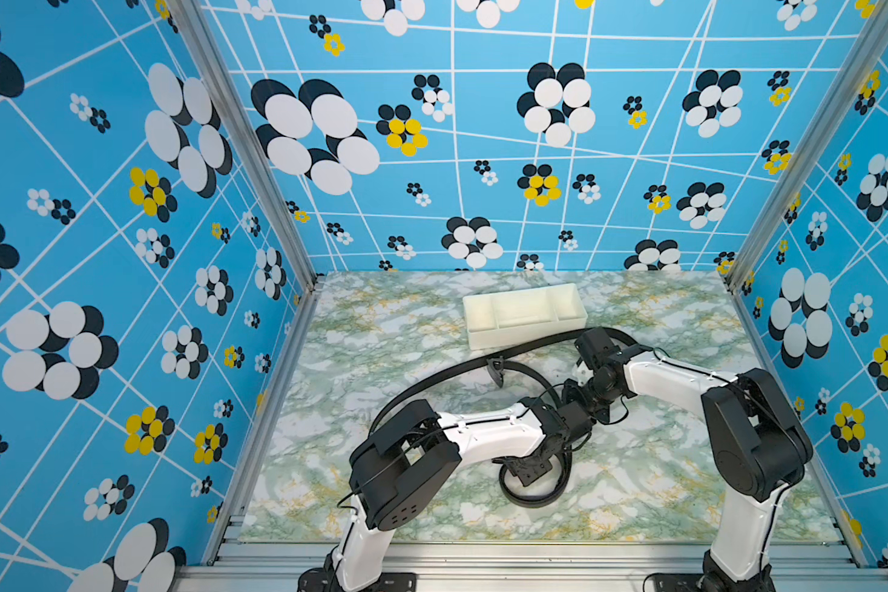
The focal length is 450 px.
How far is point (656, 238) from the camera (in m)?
1.175
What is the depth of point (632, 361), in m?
0.703
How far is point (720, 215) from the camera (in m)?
1.105
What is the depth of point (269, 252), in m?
1.070
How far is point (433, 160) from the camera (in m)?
1.003
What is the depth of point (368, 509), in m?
0.501
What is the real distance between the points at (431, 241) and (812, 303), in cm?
90.5
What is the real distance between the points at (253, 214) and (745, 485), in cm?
105.8
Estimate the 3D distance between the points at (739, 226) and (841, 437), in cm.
53.7
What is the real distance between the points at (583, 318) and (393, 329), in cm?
47.4
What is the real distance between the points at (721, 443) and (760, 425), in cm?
6.4
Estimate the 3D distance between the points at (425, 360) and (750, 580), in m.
0.732
